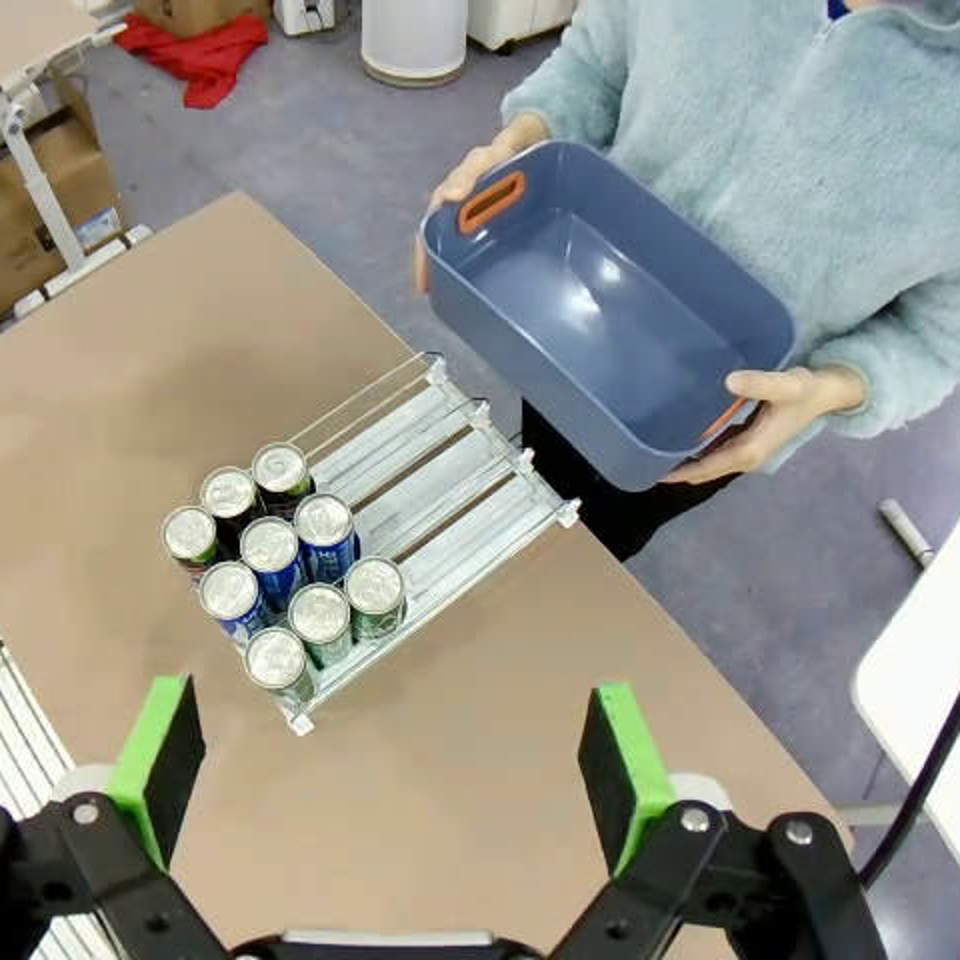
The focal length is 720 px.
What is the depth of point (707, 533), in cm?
173.6
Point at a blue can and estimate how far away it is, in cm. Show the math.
Location: (325, 521)
Endpoints: (304, 545), (352, 530)
Span in the image = √((352 − 304)² + (545 − 530)²) = 50 px
Physical span ≈ 4.4 cm
Depth = focal length × physical span / span in the image = 720 × 4.4 / 50 = 63.4 cm
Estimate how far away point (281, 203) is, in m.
2.132
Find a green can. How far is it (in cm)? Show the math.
Location: (373, 585)
Endpoints: (351, 604), (404, 593)
Span in the image = √((404 − 351)² + (604 − 593)²) = 54 px
Physical span ≈ 4.6 cm
Depth = focal length × physical span / span in the image = 720 × 4.6 / 54 = 61.3 cm
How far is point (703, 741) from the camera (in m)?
0.677
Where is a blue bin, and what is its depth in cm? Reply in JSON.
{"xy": [617, 319], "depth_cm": 62.1}
